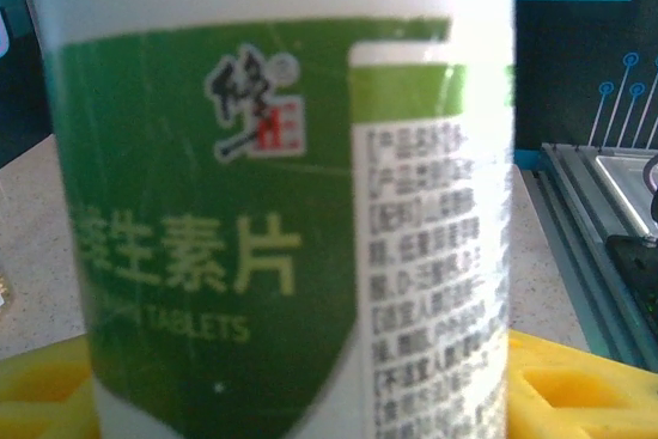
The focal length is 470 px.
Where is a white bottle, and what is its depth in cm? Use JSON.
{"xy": [280, 60], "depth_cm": 4.5}
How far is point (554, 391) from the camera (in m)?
0.066
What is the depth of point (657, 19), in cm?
54.8
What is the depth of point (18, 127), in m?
0.678
